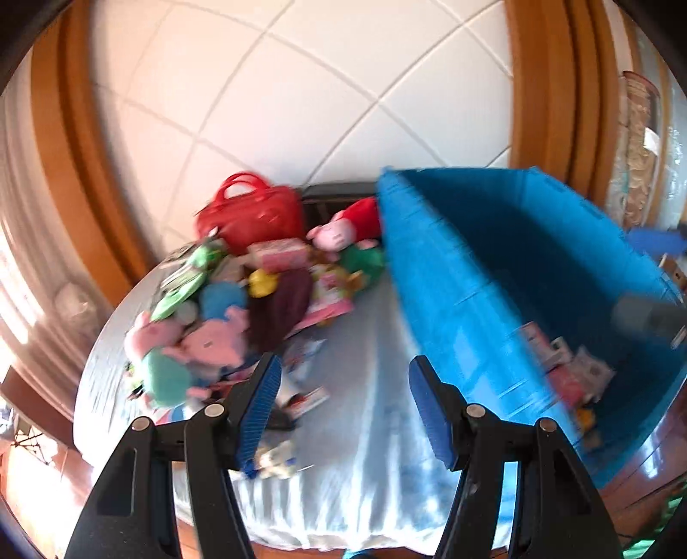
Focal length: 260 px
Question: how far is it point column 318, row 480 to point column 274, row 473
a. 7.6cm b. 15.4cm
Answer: a.

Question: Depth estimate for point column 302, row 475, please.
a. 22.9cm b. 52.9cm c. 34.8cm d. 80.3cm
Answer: c.

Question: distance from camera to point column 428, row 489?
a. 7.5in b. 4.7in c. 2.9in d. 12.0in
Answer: d.

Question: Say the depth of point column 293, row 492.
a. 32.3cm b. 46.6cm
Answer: a.

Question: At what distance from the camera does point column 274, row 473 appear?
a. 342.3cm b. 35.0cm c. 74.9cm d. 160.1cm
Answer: b.

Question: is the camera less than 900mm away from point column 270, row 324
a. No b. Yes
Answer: b.

